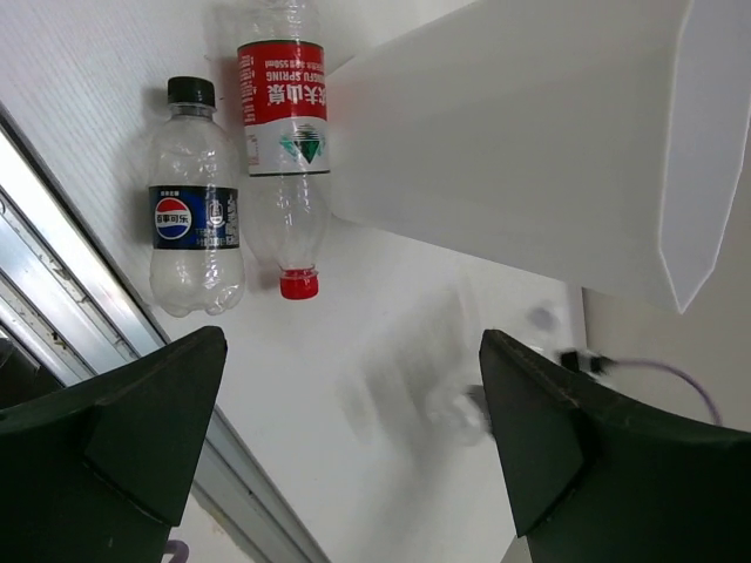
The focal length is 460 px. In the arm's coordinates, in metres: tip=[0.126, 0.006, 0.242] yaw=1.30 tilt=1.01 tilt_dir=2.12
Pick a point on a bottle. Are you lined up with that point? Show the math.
Bottle: pixel (196, 258)
Spot straight below the gripper: (102, 258)
Offset right in the image ≈ 0.038 m
Offset up in the image ≈ 0.002 m
Image right, in the arm's axes = (cos(yaw), sin(yaw)) = (cos(1.30), sin(1.30)) = (0.267, 0.964)
Image up, in the arm's axes = (-sin(yaw), cos(yaw)) = (-0.964, 0.267)
Move = offset right × image right + offset up × image up = 0.038 × (0.267, 0.964) + 0.002 × (-0.964, 0.267) = (0.008, 0.037) m
Goal = tip + move = (0.126, 0.006) + (0.008, 0.037) = (0.134, 0.043) m
Distance to move = √(0.008² + 0.037²) = 0.038 m
Lined up (within 0.02 m)? 0.038 ≥ 0.02, so no
